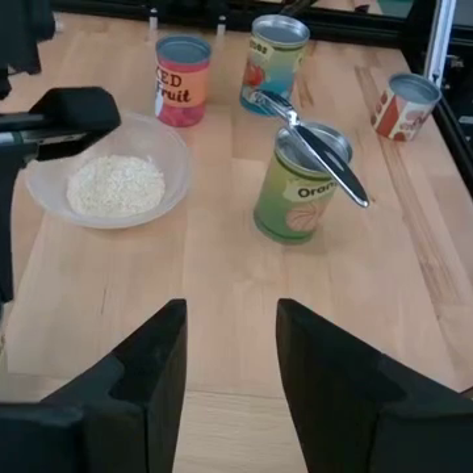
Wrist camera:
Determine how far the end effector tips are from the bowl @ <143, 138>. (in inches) 14.7 inches
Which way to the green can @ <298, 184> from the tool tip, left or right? right
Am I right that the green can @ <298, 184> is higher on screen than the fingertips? yes
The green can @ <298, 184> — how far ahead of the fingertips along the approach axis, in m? 0.261 meters
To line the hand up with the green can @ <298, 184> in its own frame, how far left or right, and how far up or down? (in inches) right by 3.2 inches and down by 0.9 inches
